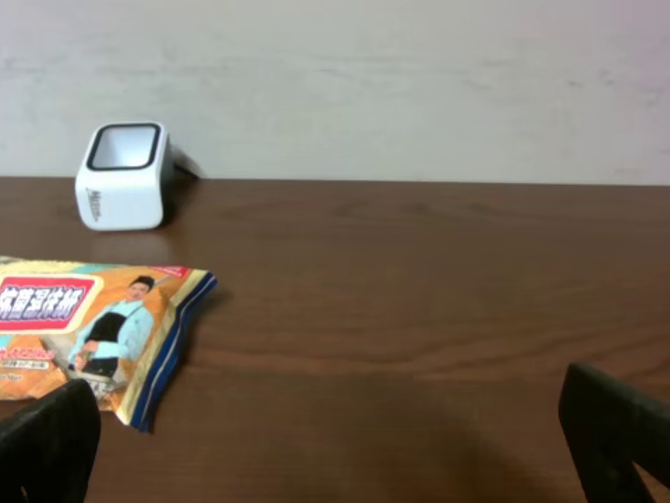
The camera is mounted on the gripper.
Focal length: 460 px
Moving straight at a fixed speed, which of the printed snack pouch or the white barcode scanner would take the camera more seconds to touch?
the white barcode scanner
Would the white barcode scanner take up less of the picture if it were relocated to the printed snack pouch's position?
no
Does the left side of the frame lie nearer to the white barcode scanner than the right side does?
yes
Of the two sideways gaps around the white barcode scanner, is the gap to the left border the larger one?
no
